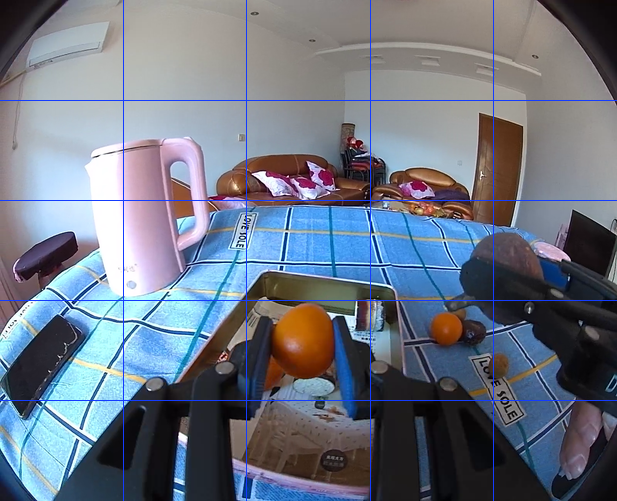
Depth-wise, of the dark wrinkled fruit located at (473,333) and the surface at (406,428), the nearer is the surface at (406,428).
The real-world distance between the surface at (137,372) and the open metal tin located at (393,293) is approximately 264 mm.
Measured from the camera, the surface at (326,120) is 3531 mm away.
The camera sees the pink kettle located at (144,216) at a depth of 261 mm.
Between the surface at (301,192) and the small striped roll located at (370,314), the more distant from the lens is the surface at (301,192).
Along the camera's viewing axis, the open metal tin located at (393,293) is 225 mm out.
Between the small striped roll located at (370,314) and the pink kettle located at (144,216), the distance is 301 mm.
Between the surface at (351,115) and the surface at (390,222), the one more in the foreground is the surface at (390,222).
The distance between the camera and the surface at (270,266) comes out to 351 mm.
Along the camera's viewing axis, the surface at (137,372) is 162 mm out.
